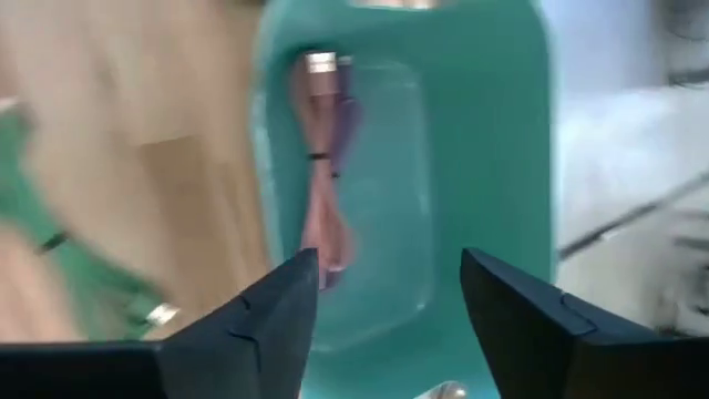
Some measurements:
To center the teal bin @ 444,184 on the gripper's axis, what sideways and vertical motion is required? 0.064 m right, 0.046 m down
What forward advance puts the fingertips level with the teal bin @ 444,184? 0.212 m
